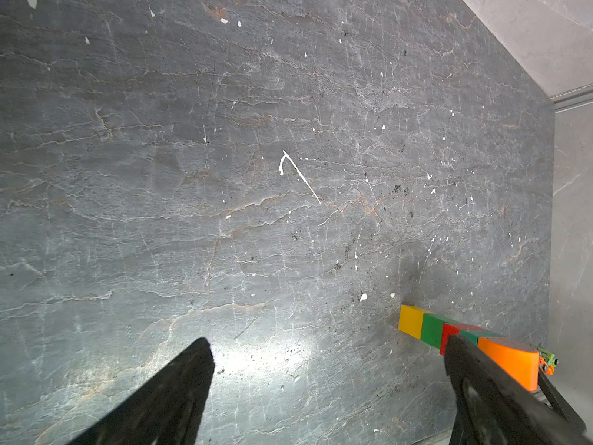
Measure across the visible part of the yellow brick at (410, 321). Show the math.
Actual size ≈ 3.7 cm
Edges: (406, 333), (416, 306)
Size in pixels = √((416 − 406)² + (333 − 306)²) = 29 px
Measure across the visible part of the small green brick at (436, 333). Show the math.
Actual size ≈ 3.7 cm
Edges: (433, 346), (442, 316)
Size in pixels = √((442 − 433)² + (346 − 316)²) = 31 px
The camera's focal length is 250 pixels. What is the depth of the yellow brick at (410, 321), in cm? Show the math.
Distance = focal length × actual size / size in pixels = 250 × 3.7 / 29 = 31.9 cm
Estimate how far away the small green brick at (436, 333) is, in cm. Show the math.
Distance = focal length × actual size / size in pixels = 250 × 3.7 / 31 = 29.8 cm
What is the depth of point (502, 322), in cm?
50.9
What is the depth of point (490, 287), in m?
0.486
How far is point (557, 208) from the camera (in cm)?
67.8
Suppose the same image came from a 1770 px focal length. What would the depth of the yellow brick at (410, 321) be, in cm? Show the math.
Distance = focal length × actual size / size in pixels = 1770 × 3.7 / 29 = 225.8 cm
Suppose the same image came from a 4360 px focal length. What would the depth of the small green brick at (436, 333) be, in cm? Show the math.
Distance = focal length × actual size / size in pixels = 4360 × 3.7 / 31 = 520.4 cm
